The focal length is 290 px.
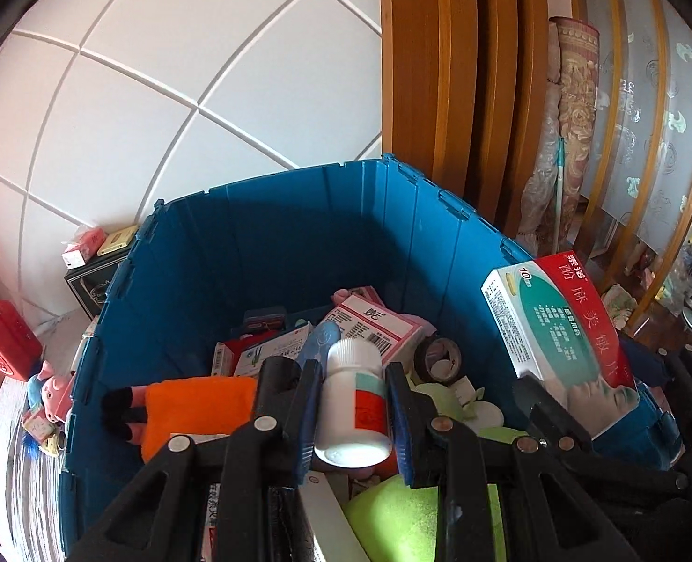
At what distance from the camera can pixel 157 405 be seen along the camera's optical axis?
0.158 metres

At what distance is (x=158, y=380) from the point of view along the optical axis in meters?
0.236

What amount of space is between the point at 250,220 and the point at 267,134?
288mm

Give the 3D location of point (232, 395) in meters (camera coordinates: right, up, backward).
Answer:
(-0.081, -0.081, -0.182)

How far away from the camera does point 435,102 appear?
55.6 centimetres

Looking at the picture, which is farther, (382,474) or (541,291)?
(382,474)

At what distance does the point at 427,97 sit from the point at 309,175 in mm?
363

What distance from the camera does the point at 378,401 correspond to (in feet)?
0.319

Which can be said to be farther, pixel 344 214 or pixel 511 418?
pixel 344 214

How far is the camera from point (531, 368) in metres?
0.110

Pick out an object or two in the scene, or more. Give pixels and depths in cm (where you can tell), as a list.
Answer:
- pink pig toy [55, 391]
- dark box [92, 279]
- red case [3, 340]
- blue crate [277, 242]: 49.3 cm

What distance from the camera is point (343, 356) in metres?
0.111

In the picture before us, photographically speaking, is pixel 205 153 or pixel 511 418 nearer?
pixel 511 418

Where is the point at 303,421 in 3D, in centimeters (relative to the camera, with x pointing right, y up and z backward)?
(-1.3, -4.3, -8.0)

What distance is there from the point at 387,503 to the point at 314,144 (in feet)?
2.339

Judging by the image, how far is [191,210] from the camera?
16.39 inches

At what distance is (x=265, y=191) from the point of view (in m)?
0.438

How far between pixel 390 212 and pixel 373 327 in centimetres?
22.9
